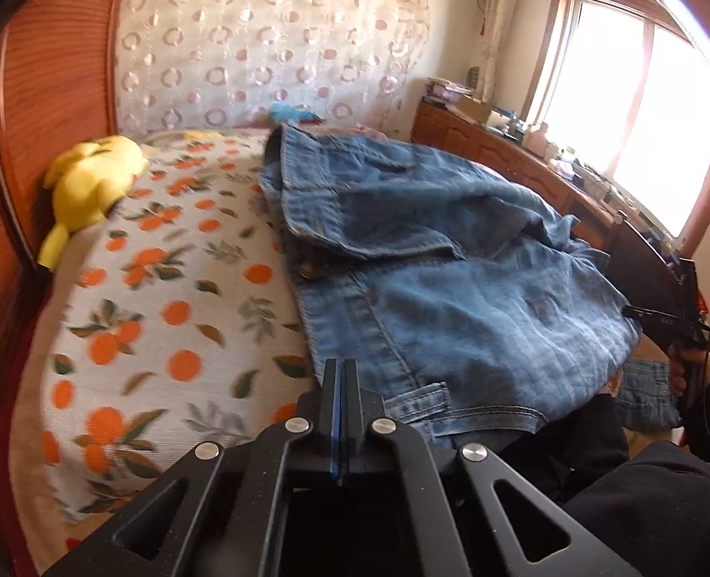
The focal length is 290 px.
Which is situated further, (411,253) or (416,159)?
(416,159)

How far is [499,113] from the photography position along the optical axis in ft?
4.92

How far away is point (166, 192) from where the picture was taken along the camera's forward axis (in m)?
0.25

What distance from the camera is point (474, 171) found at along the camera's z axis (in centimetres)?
41.8

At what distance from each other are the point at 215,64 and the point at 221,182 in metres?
1.83

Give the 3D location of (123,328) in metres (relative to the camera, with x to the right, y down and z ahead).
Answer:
(-0.145, 0.024, 0.137)

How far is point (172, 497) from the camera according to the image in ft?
0.14

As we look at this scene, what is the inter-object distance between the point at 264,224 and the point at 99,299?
0.495 feet

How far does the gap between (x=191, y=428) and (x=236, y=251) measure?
0.442 ft

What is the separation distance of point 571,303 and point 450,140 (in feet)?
6.29

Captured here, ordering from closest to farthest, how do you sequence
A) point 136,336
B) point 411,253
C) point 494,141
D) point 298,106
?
point 136,336 → point 411,253 → point 494,141 → point 298,106

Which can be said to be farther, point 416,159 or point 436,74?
point 436,74

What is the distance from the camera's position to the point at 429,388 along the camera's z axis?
0.14 meters

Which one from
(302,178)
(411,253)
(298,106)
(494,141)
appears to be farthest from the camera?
(298,106)

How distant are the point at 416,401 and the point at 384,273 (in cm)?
9.2

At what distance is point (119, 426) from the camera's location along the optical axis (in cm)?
9.8

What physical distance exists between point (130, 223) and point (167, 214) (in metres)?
0.04

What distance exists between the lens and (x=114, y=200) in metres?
0.39

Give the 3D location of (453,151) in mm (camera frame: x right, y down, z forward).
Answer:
(693, -960, 1776)

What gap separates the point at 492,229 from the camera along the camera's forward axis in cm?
26.8

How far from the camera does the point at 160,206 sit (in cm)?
23.2

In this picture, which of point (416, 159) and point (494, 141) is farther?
point (494, 141)

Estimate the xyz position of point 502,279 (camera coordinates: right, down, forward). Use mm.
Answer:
(132, -9, 235)
